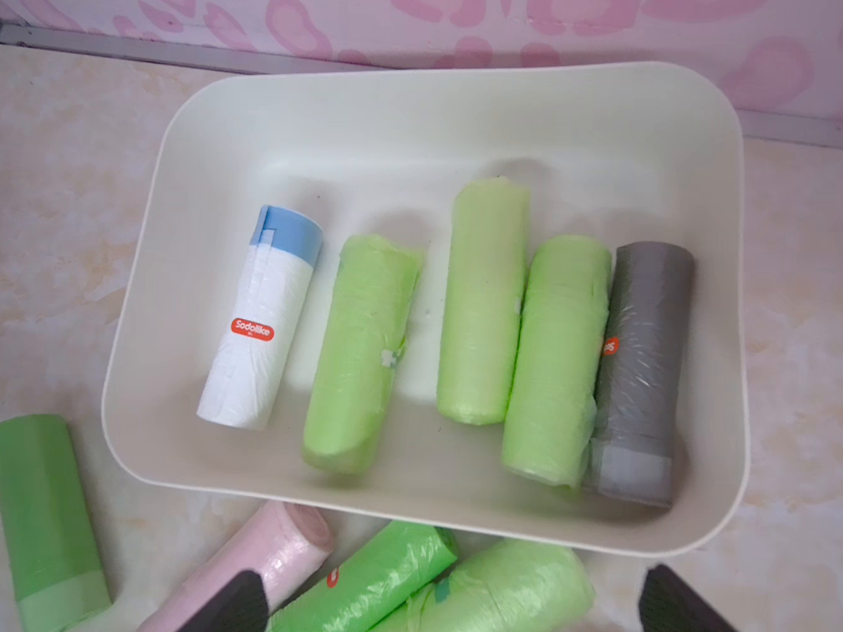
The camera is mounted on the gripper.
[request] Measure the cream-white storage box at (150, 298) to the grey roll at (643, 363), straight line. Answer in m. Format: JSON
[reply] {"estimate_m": 0.320}
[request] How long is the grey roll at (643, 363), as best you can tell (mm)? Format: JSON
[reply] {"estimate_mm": 145}
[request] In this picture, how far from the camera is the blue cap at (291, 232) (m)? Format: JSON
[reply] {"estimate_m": 0.300}
